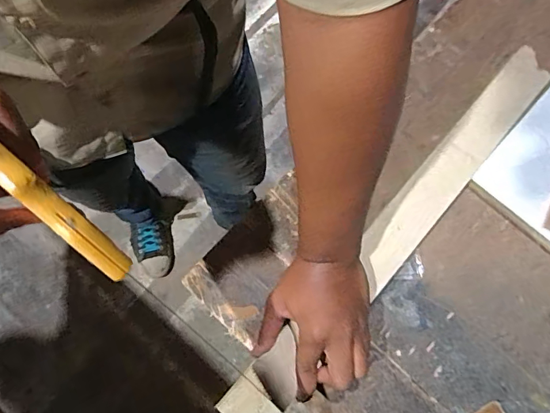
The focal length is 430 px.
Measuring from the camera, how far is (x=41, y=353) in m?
1.102

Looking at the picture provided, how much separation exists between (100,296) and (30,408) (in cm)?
33.2

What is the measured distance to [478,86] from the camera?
54.4 centimetres

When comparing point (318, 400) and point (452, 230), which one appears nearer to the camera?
point (318, 400)

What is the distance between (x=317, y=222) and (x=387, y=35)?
6.42 inches

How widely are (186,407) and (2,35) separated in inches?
42.35

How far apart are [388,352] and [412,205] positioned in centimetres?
15.6

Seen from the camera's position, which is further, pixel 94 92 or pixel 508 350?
pixel 508 350

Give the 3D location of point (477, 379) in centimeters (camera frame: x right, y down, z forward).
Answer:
(20.0, 17.4, 45.6)

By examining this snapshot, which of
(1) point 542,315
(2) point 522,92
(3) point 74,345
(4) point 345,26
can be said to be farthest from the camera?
(3) point 74,345

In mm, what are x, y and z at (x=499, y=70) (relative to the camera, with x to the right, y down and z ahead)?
(269, -166, 554)

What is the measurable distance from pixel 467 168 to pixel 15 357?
1.182m

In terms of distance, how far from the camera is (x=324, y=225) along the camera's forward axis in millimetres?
367

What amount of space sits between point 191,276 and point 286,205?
133mm

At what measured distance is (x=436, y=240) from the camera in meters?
0.491

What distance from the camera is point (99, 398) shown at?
1.078 metres

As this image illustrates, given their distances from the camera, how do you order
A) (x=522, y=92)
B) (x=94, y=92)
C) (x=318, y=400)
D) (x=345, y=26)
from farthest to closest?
(x=522, y=92) → (x=318, y=400) → (x=94, y=92) → (x=345, y=26)

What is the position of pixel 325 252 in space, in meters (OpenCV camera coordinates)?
(0.043, 0.041, 0.391)

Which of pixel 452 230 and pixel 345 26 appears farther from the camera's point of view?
pixel 452 230

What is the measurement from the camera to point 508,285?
0.489 meters

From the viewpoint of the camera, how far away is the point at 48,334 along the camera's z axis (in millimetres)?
1116

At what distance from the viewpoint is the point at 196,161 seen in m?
0.720

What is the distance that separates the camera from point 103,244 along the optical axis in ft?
0.904
